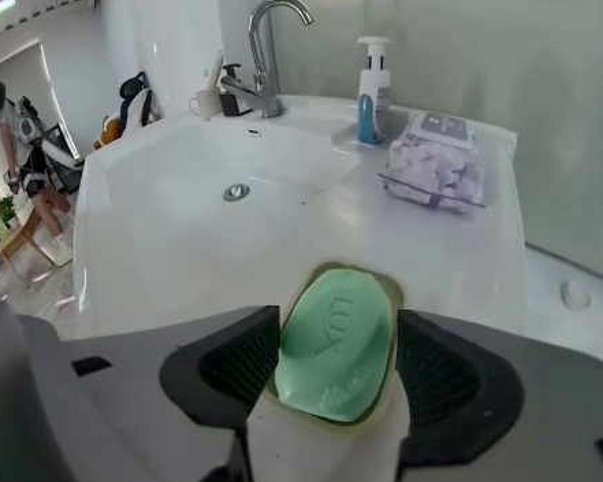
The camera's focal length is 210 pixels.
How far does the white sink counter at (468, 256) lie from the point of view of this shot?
approx. 14.3 cm
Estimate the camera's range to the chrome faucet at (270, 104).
approx. 41.2 cm
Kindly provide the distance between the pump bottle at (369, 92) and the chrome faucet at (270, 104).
approx. 25.7 cm
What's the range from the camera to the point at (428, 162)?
approx. 15.5 cm
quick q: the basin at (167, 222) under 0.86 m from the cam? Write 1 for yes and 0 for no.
1
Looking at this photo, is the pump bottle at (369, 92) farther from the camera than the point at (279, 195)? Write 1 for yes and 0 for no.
0
